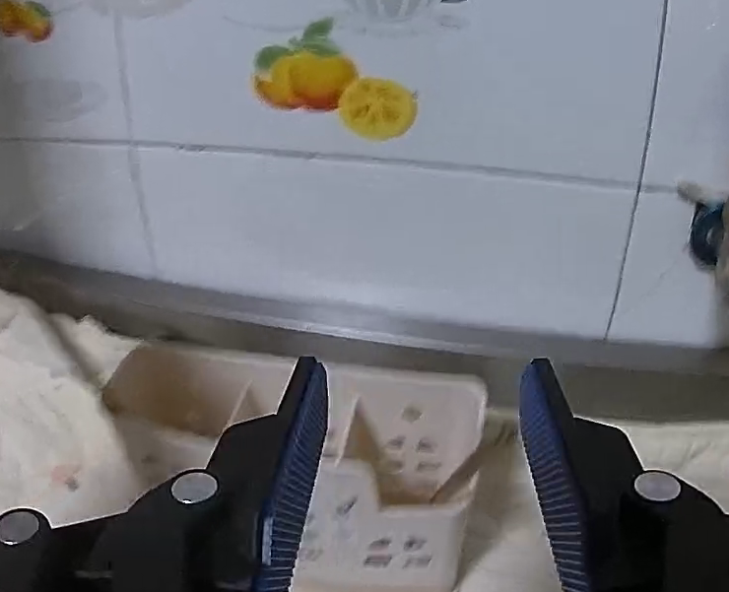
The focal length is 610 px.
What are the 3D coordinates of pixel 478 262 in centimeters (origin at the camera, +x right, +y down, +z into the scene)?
(7.1, -2.1, 37.6)

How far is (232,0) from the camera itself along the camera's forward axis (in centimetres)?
31.9

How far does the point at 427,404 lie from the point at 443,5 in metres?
0.213

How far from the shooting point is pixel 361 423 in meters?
0.334

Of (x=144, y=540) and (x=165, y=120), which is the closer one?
(x=144, y=540)

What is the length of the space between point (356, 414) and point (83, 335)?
0.243 meters

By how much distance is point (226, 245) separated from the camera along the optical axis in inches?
16.47

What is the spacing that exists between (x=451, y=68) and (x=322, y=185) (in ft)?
0.362

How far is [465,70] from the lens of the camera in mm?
310

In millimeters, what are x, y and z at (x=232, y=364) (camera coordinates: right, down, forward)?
(-74, 39, 334)

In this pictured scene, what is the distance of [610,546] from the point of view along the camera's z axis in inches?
2.89

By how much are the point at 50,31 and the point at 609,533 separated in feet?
1.443

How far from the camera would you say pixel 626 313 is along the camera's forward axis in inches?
14.51

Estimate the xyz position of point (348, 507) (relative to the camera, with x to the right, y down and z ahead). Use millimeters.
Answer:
(-9, 104, 286)

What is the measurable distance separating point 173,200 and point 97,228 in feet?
0.283

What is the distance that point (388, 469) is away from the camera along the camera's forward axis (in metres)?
0.348

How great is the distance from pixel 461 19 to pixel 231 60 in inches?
5.53

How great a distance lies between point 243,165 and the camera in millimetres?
380

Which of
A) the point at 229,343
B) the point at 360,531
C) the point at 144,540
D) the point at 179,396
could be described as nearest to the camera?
the point at 144,540

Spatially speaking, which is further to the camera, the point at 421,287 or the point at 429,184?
the point at 421,287

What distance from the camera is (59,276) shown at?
0.457 metres

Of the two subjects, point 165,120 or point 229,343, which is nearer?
point 165,120

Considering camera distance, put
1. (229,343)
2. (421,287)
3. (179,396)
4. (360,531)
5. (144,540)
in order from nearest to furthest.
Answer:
(144,540) → (360,531) → (179,396) → (421,287) → (229,343)
